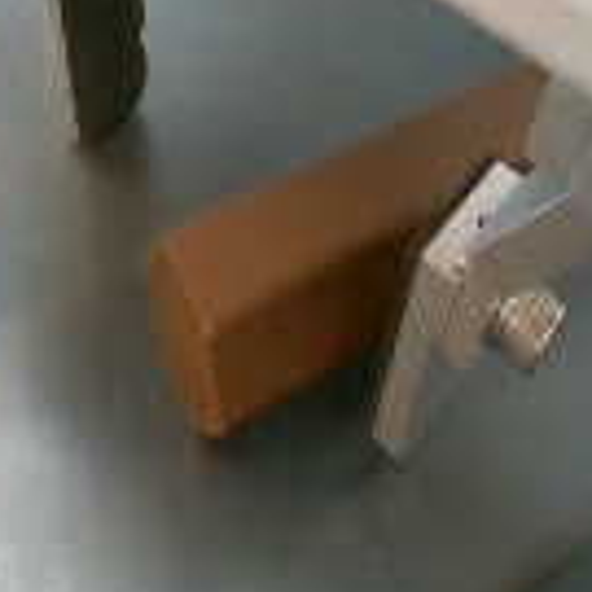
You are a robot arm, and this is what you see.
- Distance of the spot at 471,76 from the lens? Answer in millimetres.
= 200
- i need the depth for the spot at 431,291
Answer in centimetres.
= 10.6
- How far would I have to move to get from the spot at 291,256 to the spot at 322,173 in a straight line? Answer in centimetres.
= 1.9
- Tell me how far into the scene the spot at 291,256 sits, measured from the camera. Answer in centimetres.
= 12.4
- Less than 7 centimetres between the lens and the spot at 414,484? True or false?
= false
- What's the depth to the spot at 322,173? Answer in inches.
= 5.4
